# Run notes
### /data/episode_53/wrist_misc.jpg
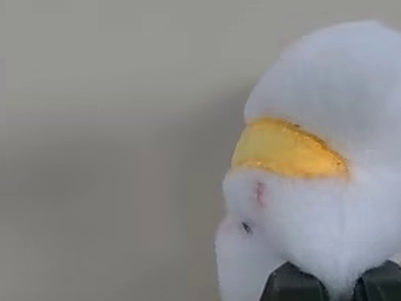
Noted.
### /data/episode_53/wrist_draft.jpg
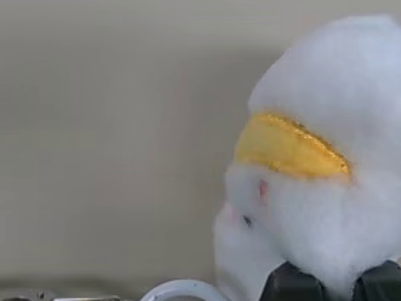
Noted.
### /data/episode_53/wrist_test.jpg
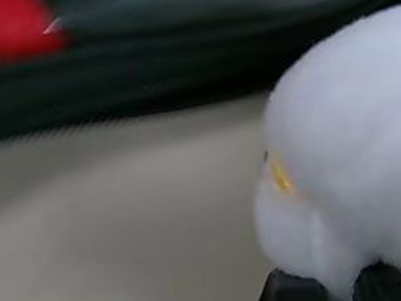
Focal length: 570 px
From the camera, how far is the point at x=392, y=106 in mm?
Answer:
69 mm.
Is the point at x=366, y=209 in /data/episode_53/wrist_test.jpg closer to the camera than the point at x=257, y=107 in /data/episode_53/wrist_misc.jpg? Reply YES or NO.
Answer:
YES.
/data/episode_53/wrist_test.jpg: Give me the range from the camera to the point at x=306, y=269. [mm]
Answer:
77 mm.
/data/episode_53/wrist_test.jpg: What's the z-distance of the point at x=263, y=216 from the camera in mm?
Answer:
84 mm.
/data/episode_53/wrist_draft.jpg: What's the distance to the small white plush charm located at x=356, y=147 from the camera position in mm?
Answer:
81 mm.
